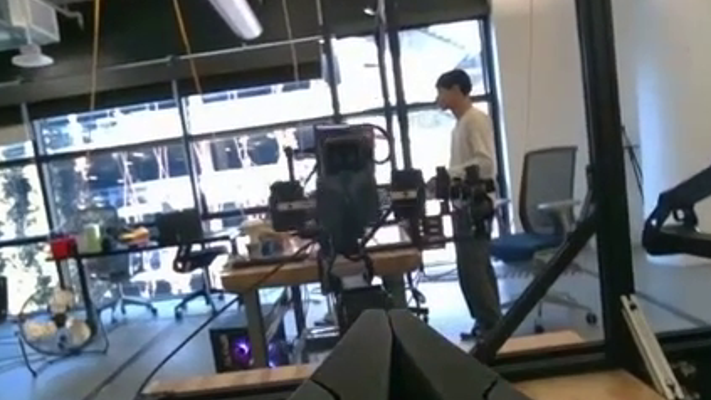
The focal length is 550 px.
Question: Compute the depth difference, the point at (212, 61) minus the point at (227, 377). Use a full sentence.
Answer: Along the optical axis, the point at (212, 61) is offset behind the point at (227, 377) by 12.8 feet.

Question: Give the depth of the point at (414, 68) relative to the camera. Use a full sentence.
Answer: Seen from the camera, the point at (414, 68) lies at a depth of 15.4 feet.

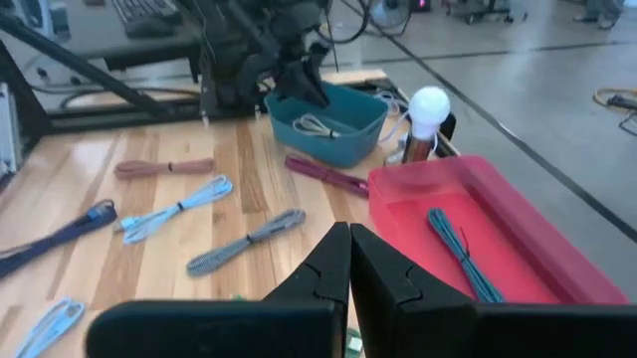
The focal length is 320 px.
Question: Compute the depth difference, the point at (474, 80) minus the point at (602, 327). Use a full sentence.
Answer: Along the optical axis, the point at (474, 80) is offset behind the point at (602, 327) by 9.8 feet.

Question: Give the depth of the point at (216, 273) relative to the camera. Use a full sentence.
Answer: Seen from the camera, the point at (216, 273) lies at a depth of 1.3 feet.

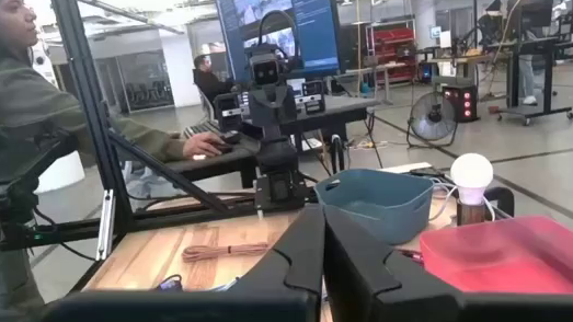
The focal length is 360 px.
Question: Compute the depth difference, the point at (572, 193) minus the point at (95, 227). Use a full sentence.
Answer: Along the optical axis, the point at (572, 193) is offset behind the point at (95, 227) by 5.8 feet.

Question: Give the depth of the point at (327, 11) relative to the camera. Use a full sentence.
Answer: Seen from the camera, the point at (327, 11) lies at a depth of 3.2 feet.

